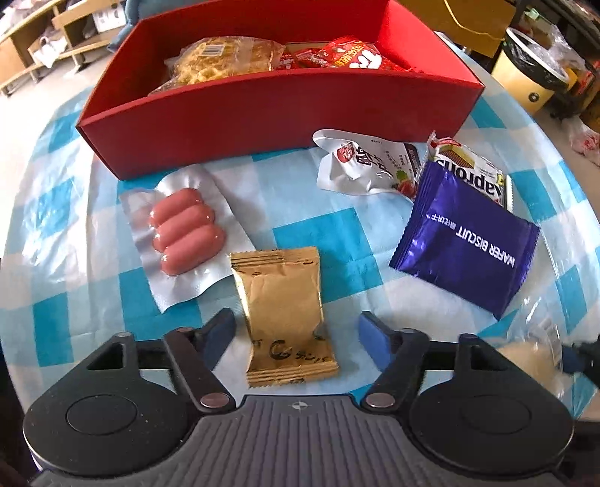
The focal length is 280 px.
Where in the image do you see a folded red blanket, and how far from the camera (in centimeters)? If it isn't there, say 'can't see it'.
can't see it

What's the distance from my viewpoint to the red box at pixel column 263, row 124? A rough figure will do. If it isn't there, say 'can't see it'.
The red box at pixel column 263, row 124 sits about 17 centimetres away.

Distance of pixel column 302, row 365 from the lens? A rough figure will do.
Estimated at 14 centimetres.

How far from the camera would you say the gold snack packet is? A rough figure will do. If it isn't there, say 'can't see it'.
Looks like 15 centimetres.

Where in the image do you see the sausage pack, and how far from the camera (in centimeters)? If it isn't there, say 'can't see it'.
column 186, row 229, 16 centimetres

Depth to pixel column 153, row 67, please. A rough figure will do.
It's roughly 22 centimetres from the lens.

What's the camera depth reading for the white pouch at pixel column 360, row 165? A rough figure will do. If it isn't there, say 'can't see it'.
It's about 17 centimetres away.

